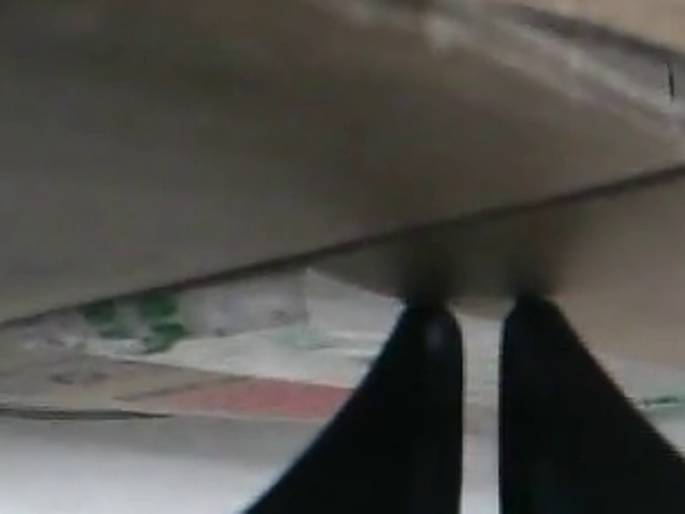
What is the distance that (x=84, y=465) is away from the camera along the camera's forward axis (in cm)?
36.2

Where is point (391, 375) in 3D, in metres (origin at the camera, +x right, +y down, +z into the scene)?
(0.004, 0.010, 0.099)

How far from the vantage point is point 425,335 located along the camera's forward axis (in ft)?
0.352

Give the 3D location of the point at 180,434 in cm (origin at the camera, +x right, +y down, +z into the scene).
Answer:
(-4.7, 5.2, 34.4)

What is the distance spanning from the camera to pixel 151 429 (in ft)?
1.150

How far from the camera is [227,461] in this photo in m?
0.332

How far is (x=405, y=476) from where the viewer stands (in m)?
0.082

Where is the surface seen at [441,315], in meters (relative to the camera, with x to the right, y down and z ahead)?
(0.010, 0.006, 0.114)

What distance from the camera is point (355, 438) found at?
88 millimetres

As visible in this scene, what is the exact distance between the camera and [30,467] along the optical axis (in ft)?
1.230

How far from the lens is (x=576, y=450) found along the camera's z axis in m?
0.085

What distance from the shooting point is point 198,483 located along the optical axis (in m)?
0.335
